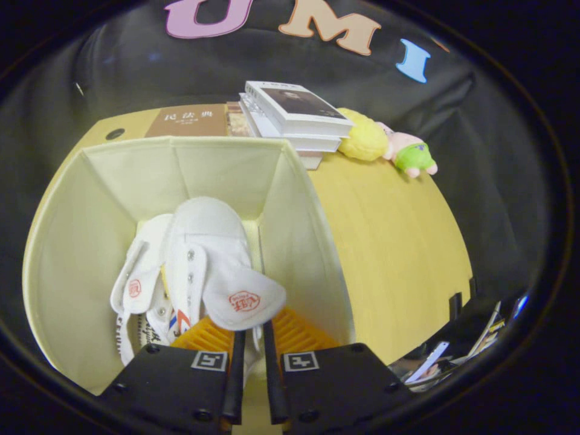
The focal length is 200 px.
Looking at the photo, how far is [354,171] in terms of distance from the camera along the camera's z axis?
45.3 centimetres

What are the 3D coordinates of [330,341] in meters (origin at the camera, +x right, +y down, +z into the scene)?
(0.024, 0.073, 0.083)

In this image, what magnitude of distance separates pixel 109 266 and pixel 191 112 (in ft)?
1.420

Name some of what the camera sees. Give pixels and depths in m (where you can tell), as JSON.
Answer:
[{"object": "open cream fabric storage box", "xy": [69, 241]}, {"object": "brown book", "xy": [187, 121], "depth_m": 0.349}]

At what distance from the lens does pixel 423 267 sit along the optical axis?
1.163 ft

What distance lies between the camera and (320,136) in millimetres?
352

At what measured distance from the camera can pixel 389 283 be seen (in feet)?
1.028

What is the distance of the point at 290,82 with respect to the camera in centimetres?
58.7

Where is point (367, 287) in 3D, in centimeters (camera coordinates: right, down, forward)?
(13.4, 13.3, 29.8)

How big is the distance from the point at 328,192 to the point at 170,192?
291mm

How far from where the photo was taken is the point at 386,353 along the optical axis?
0.237 meters

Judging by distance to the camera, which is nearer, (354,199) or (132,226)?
(132,226)

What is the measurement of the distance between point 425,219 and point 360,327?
36.3cm

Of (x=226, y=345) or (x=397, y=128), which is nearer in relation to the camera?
(x=226, y=345)

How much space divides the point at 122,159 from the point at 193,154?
7.3 centimetres

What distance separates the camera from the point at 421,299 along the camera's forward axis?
0.310 metres

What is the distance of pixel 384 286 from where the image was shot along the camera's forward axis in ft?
1.009

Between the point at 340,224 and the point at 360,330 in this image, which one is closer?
the point at 360,330
